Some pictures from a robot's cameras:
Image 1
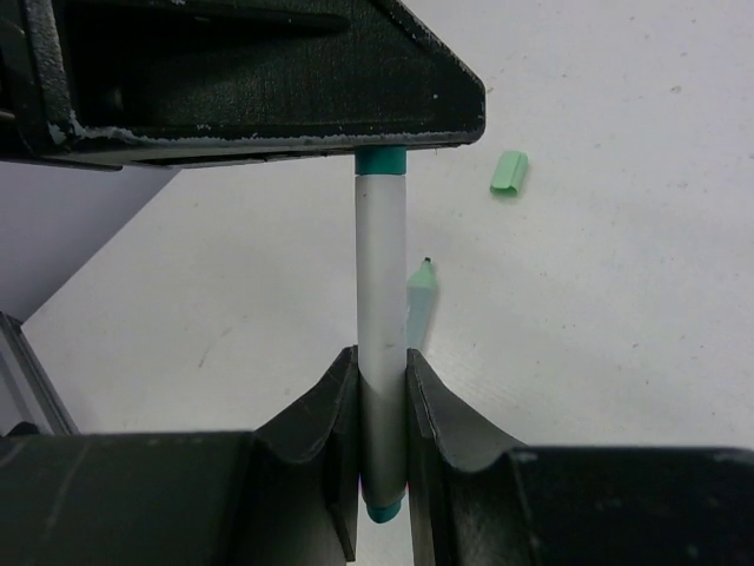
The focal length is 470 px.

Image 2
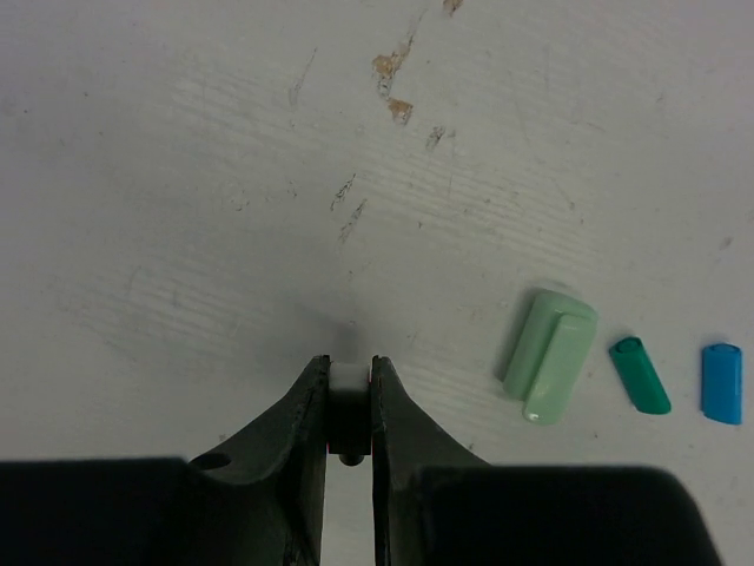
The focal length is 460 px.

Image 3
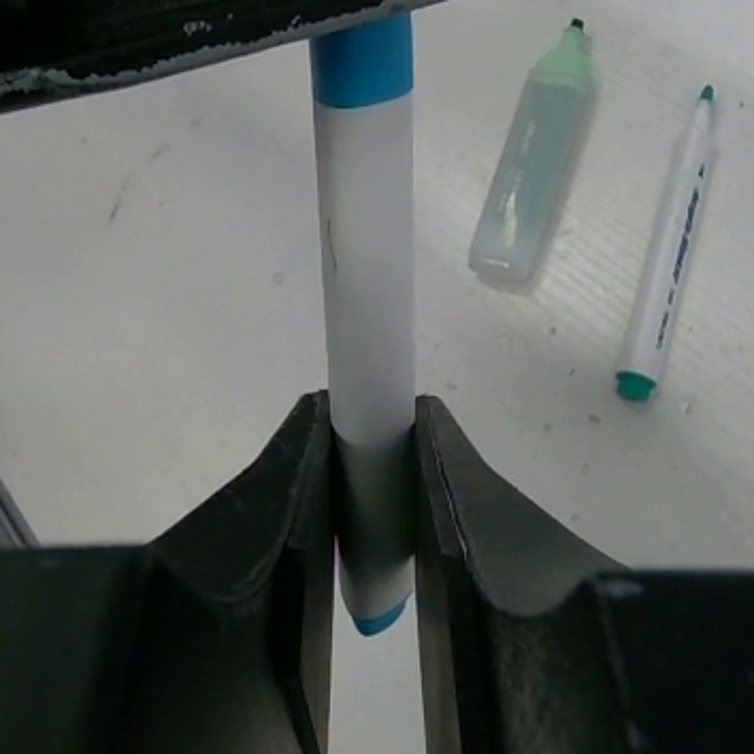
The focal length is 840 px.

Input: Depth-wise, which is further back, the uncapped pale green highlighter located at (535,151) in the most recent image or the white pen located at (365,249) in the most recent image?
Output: The uncapped pale green highlighter is farther.
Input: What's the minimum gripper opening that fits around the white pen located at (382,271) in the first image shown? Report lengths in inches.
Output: 0.5 inches, roughly.
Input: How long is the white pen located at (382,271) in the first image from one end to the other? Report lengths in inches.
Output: Around 3.3 inches long.
